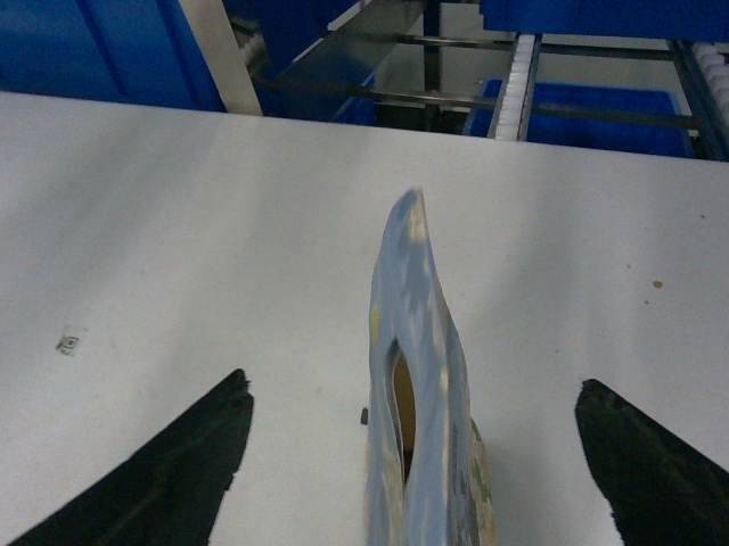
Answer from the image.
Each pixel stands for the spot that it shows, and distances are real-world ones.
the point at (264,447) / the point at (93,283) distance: 18.8 cm.
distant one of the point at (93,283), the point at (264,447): The point at (93,283).
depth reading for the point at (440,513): 8.4 cm.
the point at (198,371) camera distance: 28.0 cm.
